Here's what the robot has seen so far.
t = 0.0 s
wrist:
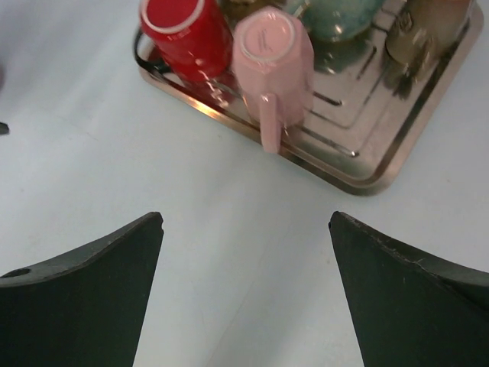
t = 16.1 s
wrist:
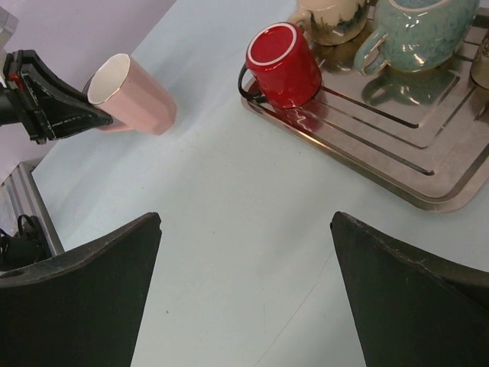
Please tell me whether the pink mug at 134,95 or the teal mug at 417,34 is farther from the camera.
pink mug
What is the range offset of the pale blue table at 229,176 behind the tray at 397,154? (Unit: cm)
9.9
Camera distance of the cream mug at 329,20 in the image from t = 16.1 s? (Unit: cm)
40.3
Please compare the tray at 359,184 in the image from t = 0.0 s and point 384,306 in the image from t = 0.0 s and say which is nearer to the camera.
point 384,306 in the image from t = 0.0 s
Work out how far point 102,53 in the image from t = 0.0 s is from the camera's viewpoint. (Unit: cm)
42.1
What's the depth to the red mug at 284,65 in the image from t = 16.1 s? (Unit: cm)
38.0
